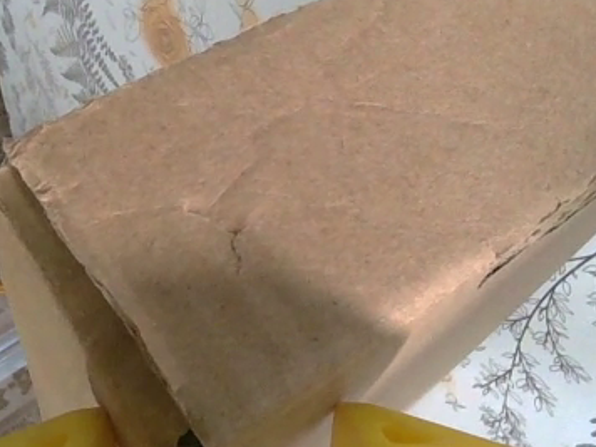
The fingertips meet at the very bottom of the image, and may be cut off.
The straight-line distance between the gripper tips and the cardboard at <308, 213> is 3 centimeters.
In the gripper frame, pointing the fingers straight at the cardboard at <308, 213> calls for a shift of 1 centimeter to the right and 3 centimeters up.
